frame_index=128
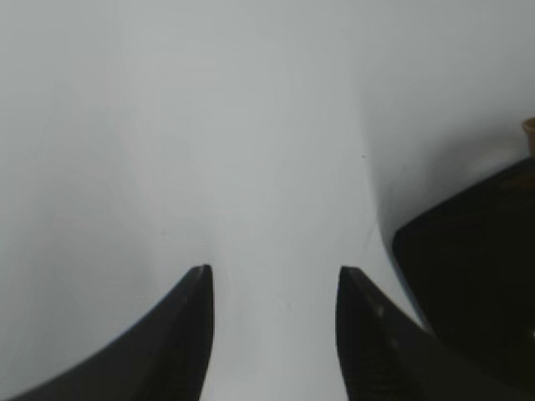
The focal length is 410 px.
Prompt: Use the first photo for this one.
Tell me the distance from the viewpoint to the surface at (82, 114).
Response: 26.0 cm

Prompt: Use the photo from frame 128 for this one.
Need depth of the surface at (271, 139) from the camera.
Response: 28.6 cm

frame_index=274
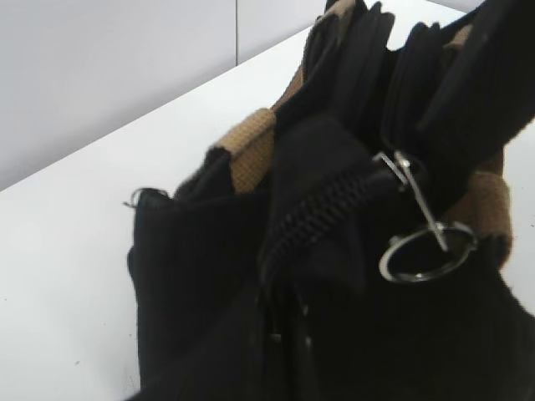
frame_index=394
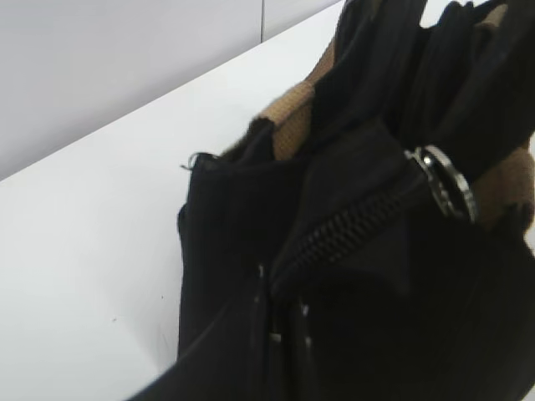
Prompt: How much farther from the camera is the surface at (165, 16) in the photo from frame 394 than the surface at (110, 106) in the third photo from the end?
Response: 15.9 cm

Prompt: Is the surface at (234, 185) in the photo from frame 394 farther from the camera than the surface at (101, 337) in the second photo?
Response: No

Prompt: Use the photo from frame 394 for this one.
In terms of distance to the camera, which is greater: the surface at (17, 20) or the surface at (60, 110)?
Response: The surface at (60, 110)

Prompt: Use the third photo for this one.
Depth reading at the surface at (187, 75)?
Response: 49.1 cm

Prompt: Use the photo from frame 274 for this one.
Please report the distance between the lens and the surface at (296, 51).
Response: 56.5 cm

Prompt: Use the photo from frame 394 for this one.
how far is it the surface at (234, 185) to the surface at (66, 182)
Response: 29.1 cm

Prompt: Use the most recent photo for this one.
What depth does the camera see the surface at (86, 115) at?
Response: 41.6 cm

